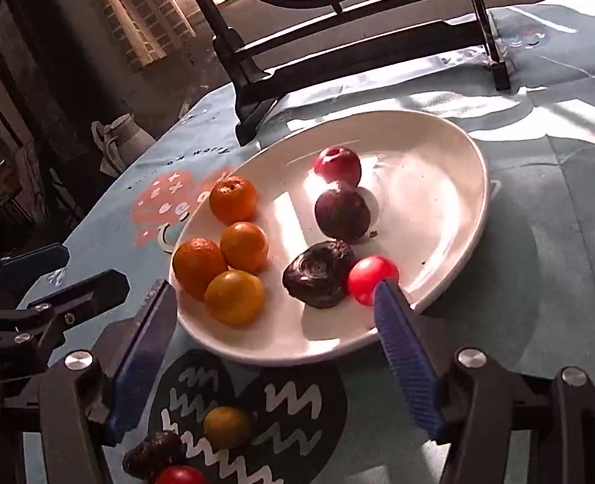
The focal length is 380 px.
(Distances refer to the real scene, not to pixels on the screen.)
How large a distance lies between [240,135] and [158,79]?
1.070 metres

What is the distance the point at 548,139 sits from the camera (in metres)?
0.240

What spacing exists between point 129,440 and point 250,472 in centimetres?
10.4

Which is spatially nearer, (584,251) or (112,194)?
(584,251)

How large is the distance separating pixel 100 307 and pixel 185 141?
0.483 m

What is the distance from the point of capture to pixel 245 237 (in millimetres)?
276

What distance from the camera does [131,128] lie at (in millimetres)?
1026

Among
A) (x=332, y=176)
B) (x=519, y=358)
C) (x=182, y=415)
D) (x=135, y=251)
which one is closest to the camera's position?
(x=519, y=358)

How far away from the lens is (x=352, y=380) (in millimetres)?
202

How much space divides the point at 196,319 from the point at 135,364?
169 mm

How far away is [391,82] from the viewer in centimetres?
43.3

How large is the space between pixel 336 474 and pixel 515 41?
498mm

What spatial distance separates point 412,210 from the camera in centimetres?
26.6

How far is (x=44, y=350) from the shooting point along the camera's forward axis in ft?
0.373

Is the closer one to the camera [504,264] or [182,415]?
[504,264]

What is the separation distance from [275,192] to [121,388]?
0.978 ft

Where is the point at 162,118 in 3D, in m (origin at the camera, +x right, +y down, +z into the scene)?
(-0.576, -0.519, 1.464)

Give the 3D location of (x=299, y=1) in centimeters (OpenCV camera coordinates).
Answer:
(0.6, -30.2, 40.5)

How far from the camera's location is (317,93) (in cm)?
50.4

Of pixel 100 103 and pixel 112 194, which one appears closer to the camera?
pixel 112 194

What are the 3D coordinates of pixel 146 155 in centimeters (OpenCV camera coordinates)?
(-27.3, -15.1, 62.8)

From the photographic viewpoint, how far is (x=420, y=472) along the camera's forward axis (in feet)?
0.481

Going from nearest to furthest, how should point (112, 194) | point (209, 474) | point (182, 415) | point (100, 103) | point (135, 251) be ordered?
point (209, 474)
point (182, 415)
point (135, 251)
point (112, 194)
point (100, 103)
